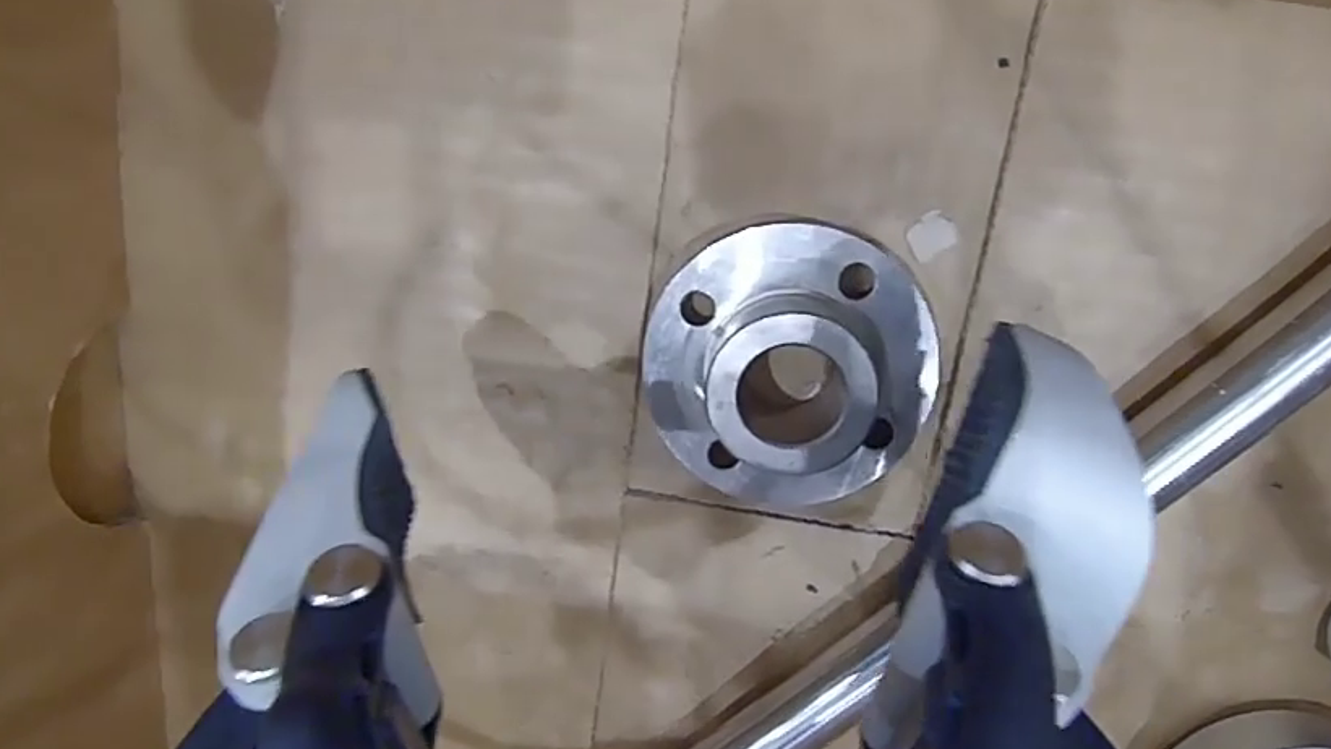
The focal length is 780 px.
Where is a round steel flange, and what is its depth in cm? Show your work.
Location: (793, 354)
Edges: (642, 363), (939, 363)
Size in pixels = 939 - 642 = 297 px
Actual size ≈ 5.9 cm
Distance = focal length · actual size / size in pixels = 780 · 5.9 / 297 = 15.5 cm
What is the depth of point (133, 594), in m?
0.186
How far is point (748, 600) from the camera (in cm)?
17.2
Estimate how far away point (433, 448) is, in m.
0.172
